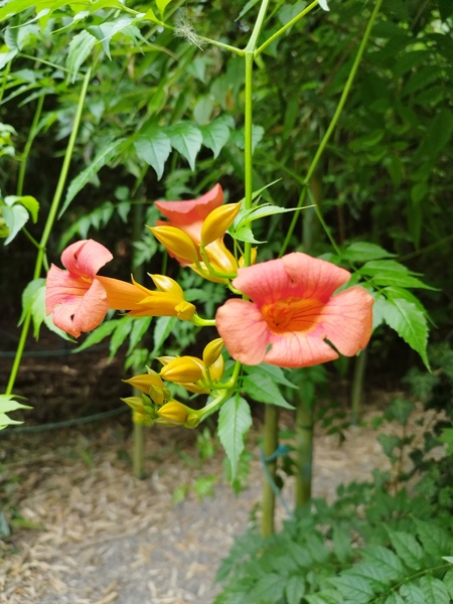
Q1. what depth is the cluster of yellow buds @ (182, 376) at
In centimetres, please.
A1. 39.3 cm.

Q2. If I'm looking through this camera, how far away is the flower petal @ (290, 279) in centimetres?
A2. 35.6 cm.

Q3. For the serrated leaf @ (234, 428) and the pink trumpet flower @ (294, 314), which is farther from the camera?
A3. The serrated leaf.

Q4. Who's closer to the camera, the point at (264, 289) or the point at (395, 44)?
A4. The point at (264, 289).

